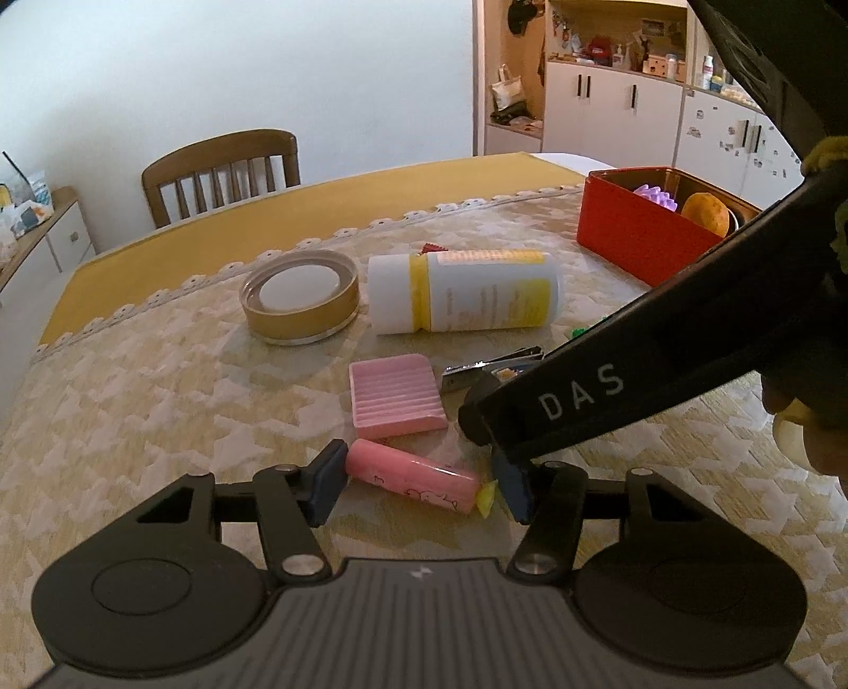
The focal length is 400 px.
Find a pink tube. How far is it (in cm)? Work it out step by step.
Pixel: (407, 475)
Opposite edges: (406, 495), (418, 456)
Apparent span = √((418 − 406)² + (495 − 456)²) = 41 px
Physical span ≈ 1.5 cm
Distance = focal length × physical span ÷ apparent span = 400 × 1.5 ÷ 41 = 14.6 cm
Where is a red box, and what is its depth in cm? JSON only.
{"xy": [649, 240], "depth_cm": 25.4}
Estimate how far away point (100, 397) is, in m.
0.193
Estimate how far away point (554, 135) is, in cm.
221.9
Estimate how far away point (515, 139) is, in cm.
255.7
